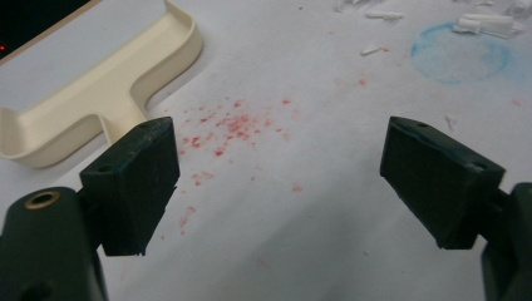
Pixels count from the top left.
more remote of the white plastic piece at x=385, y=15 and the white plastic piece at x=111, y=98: The white plastic piece at x=111, y=98.
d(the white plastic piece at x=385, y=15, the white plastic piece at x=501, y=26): 6.3 centimeters.
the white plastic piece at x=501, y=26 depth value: 15.1 centimeters.
